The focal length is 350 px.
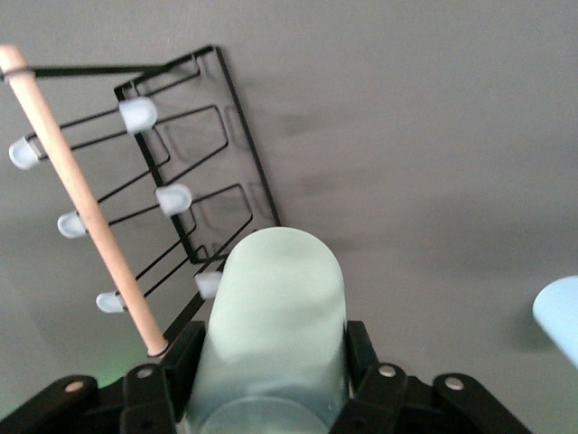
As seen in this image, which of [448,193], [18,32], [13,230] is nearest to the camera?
[448,193]

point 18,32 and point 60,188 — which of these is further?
point 60,188

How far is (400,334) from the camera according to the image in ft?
1.447

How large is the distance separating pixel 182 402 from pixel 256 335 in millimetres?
37

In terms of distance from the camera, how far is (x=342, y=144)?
365mm

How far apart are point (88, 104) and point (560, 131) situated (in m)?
0.497

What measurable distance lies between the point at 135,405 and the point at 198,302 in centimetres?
27.0

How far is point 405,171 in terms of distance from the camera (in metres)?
0.362

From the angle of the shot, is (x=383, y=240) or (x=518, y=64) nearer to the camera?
(x=518, y=64)

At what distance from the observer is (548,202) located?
345 mm

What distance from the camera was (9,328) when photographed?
611 millimetres

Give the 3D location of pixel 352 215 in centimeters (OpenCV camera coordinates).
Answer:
(6.9, -0.3, 39.4)

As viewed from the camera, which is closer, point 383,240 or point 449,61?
point 449,61

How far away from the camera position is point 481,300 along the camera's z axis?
0.400 meters

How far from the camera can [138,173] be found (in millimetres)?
431

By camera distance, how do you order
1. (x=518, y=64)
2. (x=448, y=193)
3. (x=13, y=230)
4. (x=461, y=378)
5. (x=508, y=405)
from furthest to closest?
(x=13, y=230), (x=508, y=405), (x=448, y=193), (x=518, y=64), (x=461, y=378)

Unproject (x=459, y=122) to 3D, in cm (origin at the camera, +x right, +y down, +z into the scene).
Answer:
(16.1, -9.2, 33.4)

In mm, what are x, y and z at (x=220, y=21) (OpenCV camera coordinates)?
(-70, -195, 343)

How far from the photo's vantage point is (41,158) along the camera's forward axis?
262 mm

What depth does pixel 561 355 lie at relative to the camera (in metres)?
0.407

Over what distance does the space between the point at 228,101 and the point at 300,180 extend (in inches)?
4.47

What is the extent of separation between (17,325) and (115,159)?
404 mm

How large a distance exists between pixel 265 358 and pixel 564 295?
1.247 ft
